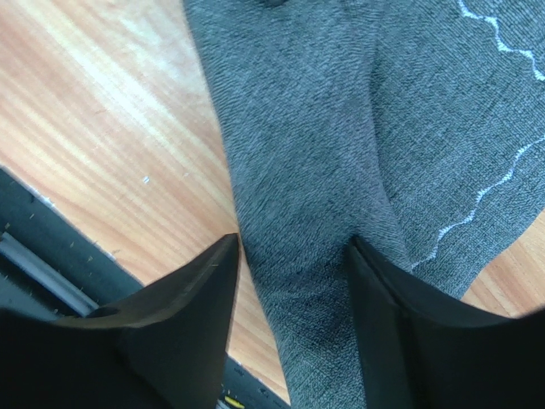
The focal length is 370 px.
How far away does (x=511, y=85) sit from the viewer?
0.453 feet

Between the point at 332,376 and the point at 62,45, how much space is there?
0.16 m

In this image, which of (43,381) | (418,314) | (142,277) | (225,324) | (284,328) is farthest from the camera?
(142,277)

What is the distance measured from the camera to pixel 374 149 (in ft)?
0.43

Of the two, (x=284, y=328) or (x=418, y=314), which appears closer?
(x=418, y=314)

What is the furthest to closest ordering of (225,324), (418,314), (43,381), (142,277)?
(142,277), (225,324), (418,314), (43,381)

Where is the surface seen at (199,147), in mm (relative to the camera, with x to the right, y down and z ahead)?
(-29, -23, 150)

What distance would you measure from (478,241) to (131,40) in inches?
6.49

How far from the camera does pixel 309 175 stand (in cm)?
12.8

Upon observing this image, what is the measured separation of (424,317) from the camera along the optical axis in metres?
0.06

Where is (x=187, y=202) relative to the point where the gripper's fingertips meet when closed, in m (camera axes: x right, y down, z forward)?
(-0.044, -0.018, 0.008)

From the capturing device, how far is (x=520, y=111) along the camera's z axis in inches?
5.54

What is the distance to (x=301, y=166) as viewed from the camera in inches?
4.98

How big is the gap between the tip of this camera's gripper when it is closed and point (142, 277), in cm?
7.1

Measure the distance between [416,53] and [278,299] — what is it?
10.8 cm

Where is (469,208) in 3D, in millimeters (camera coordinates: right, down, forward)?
(85, 2, 153)

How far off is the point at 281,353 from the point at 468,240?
0.311ft

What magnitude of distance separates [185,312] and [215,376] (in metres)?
0.04

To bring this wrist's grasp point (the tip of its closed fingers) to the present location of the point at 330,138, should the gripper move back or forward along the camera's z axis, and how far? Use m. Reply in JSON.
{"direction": "back", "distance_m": 0.025}

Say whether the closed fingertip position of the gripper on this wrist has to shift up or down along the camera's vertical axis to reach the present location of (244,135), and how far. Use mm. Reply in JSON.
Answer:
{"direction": "up", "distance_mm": 40}

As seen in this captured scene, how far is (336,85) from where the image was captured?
0.12 m

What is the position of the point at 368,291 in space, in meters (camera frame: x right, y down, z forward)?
(0.027, 0.024, 0.101)

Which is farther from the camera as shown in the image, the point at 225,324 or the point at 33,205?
the point at 33,205

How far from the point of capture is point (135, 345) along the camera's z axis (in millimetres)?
57

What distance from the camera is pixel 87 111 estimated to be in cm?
14.7

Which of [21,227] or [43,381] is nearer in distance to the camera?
[43,381]

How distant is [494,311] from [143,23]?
0.20m
